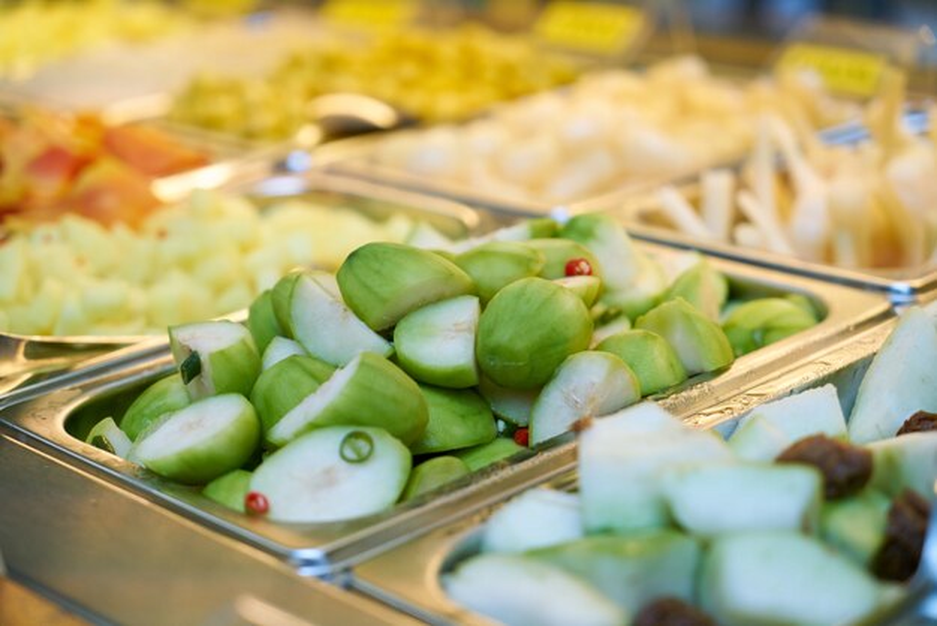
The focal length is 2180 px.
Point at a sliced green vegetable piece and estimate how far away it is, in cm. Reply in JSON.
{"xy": [632, 565], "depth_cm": 74.1}
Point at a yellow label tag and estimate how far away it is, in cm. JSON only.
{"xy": [837, 66], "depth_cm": 138.7}
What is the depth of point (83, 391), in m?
0.944
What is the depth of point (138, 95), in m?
1.503
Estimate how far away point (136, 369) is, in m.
0.967
